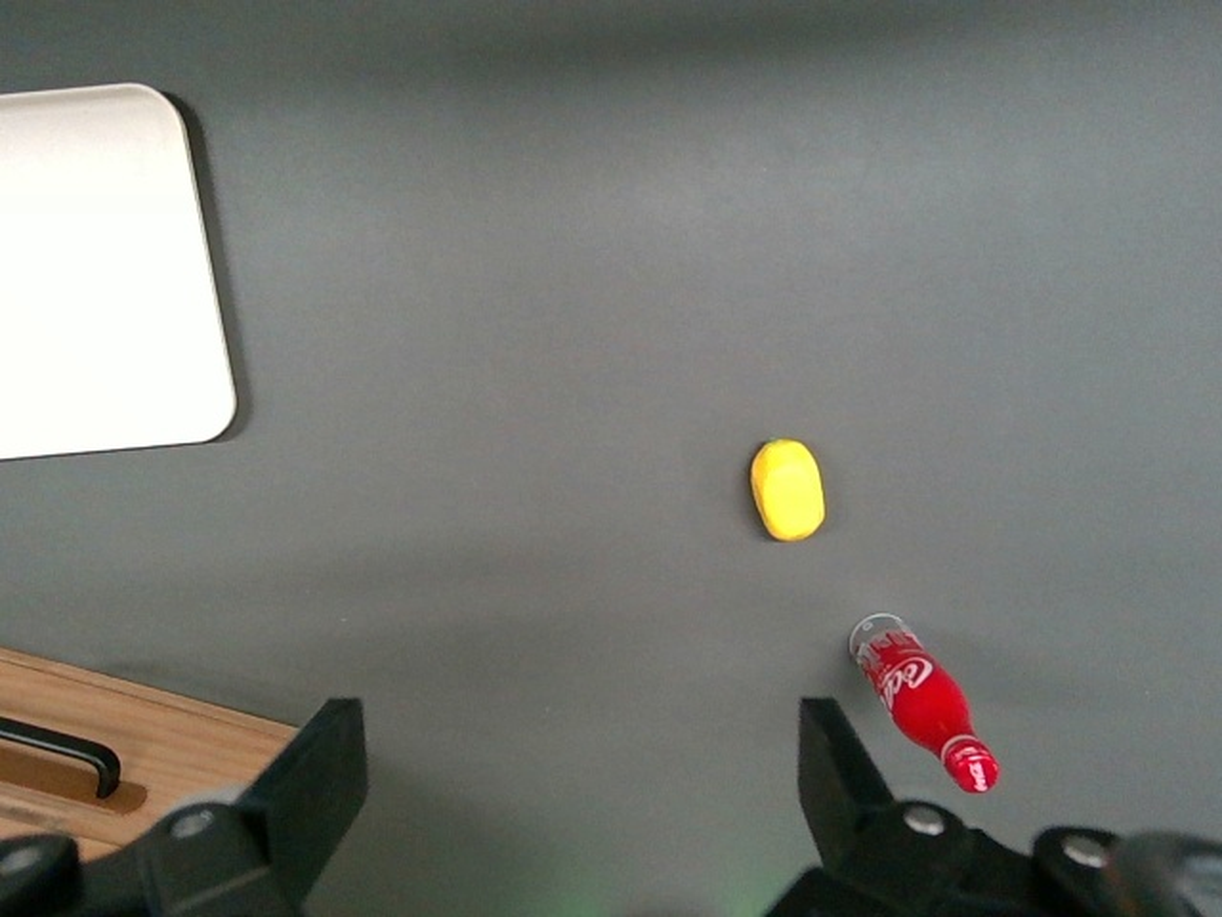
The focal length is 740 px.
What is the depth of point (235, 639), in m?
0.621
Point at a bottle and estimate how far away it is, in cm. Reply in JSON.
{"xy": [919, 692], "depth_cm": 50.1}
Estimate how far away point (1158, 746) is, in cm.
64.5
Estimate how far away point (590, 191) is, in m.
0.555
